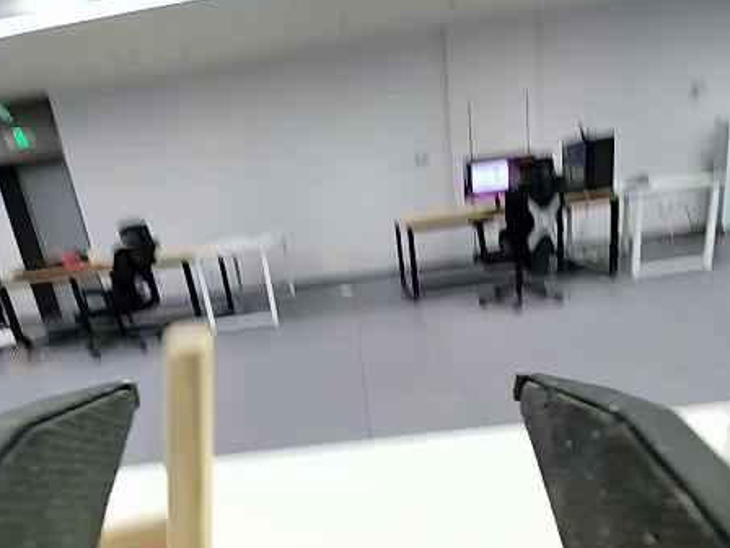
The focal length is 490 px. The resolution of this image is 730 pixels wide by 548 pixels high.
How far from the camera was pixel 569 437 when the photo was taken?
79 mm

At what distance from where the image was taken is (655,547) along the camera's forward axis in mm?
59

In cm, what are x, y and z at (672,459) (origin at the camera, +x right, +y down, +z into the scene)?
(3.8, 2.3, 6.0)

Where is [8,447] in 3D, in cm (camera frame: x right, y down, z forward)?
(-4.7, 2.3, 6.0)

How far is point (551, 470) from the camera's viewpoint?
3.35 inches

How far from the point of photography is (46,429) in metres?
0.07

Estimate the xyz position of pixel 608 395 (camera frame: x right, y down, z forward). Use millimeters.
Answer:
(37, 19, 76)

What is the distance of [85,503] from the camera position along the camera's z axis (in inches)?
2.92

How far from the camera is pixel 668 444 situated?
0.06m

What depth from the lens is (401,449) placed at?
1.533 ft

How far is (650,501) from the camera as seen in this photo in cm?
6.0

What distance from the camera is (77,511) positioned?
0.07 m
